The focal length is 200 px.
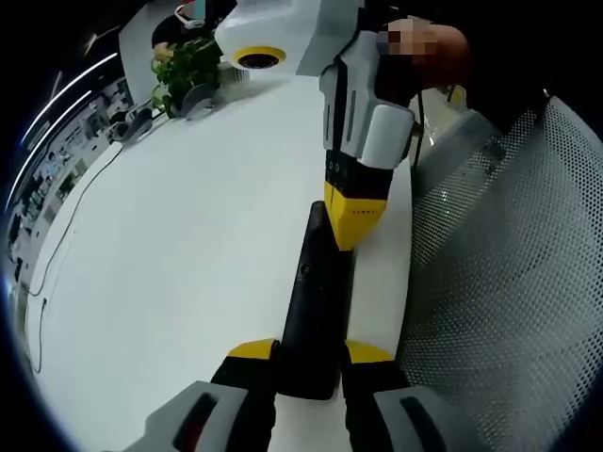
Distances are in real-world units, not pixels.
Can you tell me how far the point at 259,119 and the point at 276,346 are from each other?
0.367 meters

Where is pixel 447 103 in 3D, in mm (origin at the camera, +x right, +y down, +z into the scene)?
(2410, -2424, 2248)

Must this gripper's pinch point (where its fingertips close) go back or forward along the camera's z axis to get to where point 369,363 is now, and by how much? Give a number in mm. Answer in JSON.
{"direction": "back", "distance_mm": 46}

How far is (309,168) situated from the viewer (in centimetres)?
22.2

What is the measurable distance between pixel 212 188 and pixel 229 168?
0.040 m

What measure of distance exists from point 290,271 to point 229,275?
51 mm

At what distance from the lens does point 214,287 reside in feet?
0.477

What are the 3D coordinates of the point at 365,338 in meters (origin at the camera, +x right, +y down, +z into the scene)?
(0.038, 0.068, 0.122)

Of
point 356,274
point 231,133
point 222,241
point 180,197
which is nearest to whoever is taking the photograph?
point 356,274

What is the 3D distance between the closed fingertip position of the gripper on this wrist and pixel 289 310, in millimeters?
13

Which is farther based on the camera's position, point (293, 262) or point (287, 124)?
point (287, 124)

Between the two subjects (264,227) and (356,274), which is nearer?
(356,274)

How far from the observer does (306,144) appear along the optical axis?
0.252m

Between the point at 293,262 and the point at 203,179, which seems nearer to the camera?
the point at 293,262

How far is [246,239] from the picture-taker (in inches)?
6.68

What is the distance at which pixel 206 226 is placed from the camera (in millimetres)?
179

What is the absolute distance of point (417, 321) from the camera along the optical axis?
127 millimetres

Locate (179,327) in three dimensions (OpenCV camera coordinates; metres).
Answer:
(-0.107, 0.071, 0.125)

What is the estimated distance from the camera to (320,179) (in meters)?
0.210

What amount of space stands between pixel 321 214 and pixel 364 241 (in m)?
0.043

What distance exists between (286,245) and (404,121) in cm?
12.8

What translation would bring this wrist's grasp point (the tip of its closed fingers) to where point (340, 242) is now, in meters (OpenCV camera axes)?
(0.022, -0.049, 0.006)

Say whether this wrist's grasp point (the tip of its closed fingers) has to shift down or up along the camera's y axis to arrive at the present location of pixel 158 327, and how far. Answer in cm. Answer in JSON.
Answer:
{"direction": "down", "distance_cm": 2.5}

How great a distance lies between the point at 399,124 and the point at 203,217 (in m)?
0.191

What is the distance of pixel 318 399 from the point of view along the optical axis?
9.7cm

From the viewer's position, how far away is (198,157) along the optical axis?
0.252 m

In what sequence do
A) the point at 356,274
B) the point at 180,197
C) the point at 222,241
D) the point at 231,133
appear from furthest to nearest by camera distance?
the point at 231,133 → the point at 180,197 → the point at 222,241 → the point at 356,274
